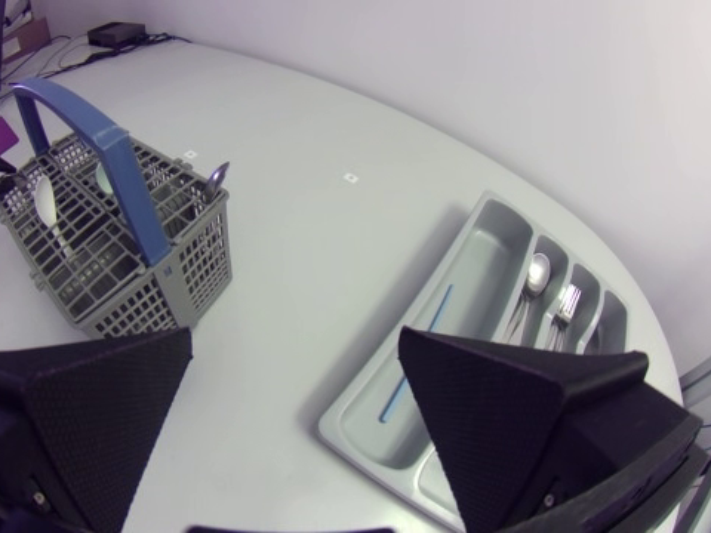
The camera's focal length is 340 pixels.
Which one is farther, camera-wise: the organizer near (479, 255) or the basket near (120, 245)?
the organizer
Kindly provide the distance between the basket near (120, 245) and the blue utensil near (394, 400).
approximately 25.5 centimeters
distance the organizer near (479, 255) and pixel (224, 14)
approximately 80.7 centimeters
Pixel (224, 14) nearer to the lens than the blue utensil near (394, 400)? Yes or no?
no
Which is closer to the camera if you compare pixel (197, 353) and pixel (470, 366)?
pixel (470, 366)
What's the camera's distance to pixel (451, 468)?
approximately 7.5 centimeters
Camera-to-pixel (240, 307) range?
approximately 31.0 centimeters
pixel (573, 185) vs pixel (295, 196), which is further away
pixel (573, 185)
